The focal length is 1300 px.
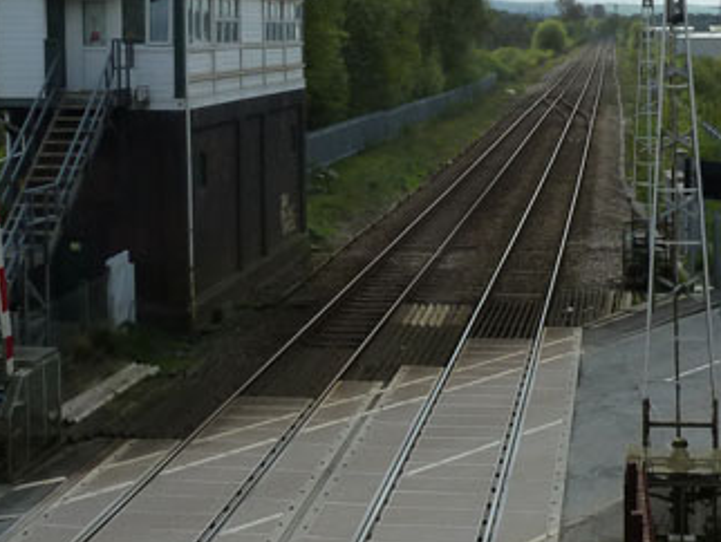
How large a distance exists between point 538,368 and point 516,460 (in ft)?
15.9

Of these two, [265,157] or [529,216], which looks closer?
[265,157]

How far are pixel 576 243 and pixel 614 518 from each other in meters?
19.5

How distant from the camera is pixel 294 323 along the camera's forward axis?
25.4m

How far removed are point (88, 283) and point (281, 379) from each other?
12.3 ft

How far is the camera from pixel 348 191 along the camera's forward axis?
4241 cm

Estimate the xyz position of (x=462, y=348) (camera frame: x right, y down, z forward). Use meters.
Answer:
(1.83, 1.36, 23.52)

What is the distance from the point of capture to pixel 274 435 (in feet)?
61.5

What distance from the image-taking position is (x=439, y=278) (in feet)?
97.3

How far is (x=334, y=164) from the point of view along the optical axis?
158 ft

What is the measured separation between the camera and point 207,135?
81.7ft

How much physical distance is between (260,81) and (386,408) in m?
10.6

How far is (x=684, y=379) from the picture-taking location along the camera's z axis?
69.3 ft

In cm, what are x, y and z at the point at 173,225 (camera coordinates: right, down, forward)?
(-334, -85, 2388)

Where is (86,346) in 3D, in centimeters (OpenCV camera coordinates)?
(-441, 117, 2187)

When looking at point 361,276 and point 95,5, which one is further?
point 361,276

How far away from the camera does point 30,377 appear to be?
17.9 m

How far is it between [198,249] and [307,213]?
35.9 feet

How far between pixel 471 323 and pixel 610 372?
432cm

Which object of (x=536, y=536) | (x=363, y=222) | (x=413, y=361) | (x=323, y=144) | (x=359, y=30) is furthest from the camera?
(x=359, y=30)

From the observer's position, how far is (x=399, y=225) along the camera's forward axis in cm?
3731

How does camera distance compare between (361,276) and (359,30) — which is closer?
(361,276)

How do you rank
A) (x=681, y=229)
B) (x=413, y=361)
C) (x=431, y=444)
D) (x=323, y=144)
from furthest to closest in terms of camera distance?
(x=323, y=144), (x=681, y=229), (x=413, y=361), (x=431, y=444)
